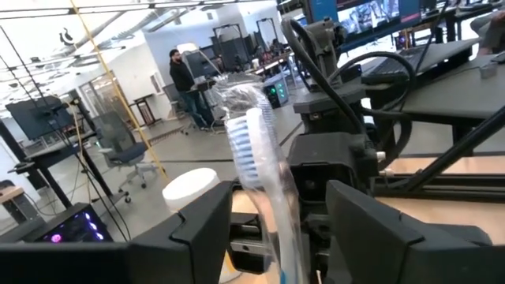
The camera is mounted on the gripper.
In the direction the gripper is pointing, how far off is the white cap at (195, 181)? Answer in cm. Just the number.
32.7
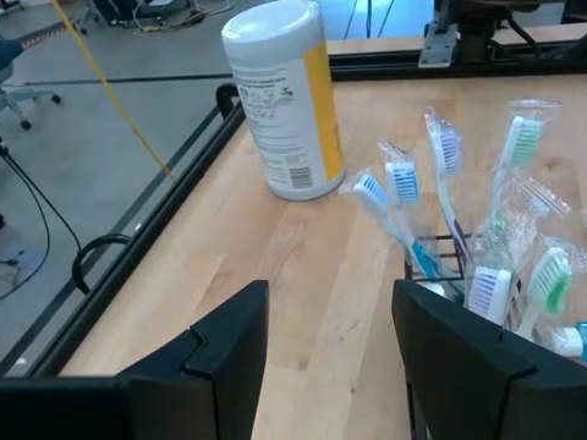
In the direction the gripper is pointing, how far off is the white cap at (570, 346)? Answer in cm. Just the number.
15.7
